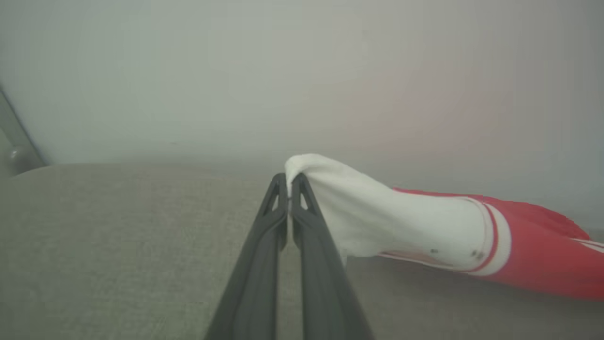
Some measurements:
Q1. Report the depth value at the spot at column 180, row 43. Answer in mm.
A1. approx. 311 mm

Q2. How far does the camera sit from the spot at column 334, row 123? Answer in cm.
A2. approx. 36.3 cm

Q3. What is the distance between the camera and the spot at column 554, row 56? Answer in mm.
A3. approx. 289 mm

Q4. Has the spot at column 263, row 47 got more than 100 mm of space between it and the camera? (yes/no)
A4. yes

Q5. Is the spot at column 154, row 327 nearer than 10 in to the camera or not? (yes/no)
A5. yes

